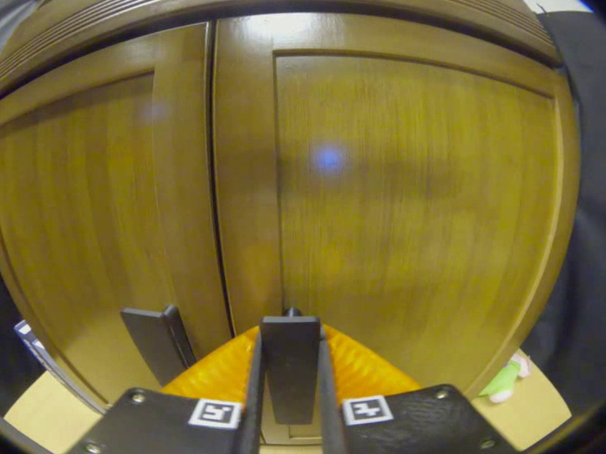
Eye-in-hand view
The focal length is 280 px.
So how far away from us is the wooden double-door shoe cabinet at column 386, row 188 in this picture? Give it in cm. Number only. 13.4
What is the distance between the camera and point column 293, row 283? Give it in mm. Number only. 152
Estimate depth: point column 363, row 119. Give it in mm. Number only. 120
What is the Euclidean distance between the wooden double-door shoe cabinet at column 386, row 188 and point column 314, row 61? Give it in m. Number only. 0.082
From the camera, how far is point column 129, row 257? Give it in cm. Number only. 14.5
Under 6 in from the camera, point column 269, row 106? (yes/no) Yes
